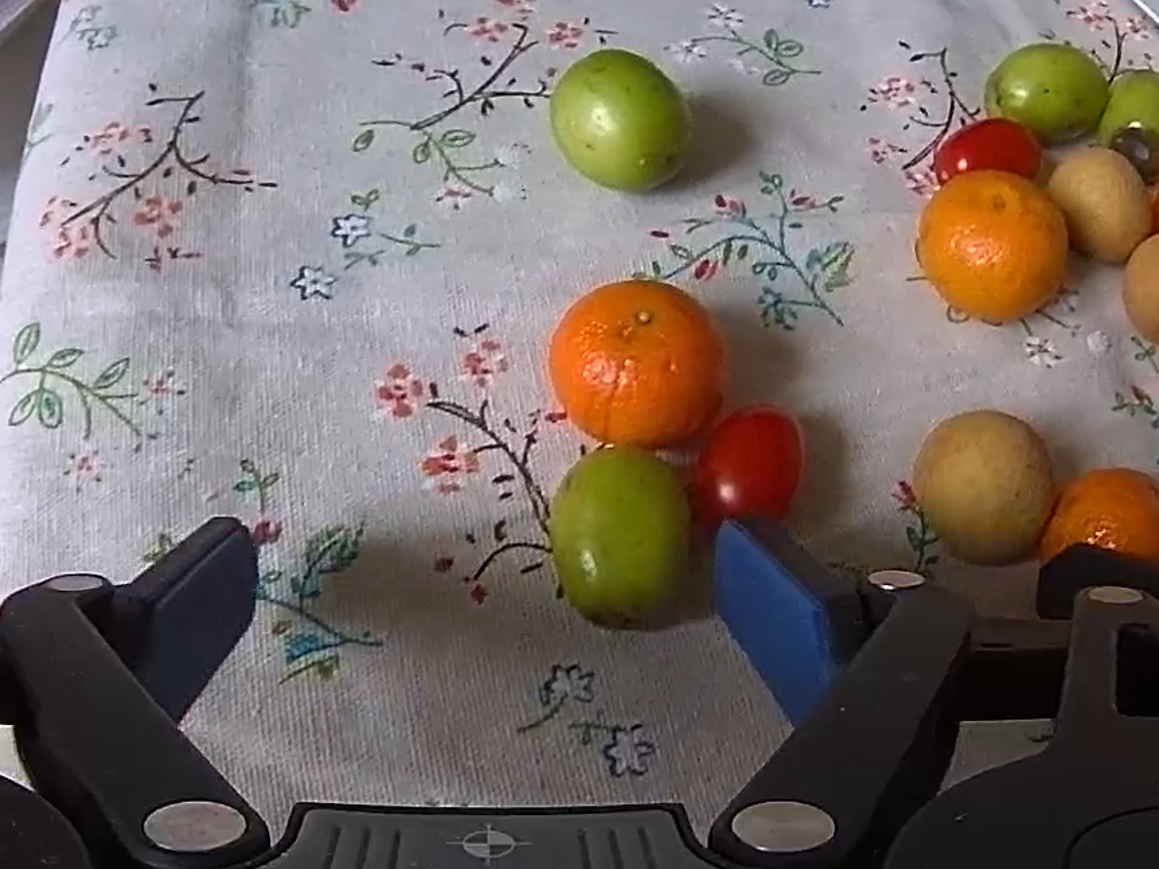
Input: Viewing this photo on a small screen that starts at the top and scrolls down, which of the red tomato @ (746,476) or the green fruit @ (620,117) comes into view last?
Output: The red tomato
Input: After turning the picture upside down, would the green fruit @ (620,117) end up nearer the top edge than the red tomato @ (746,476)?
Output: No
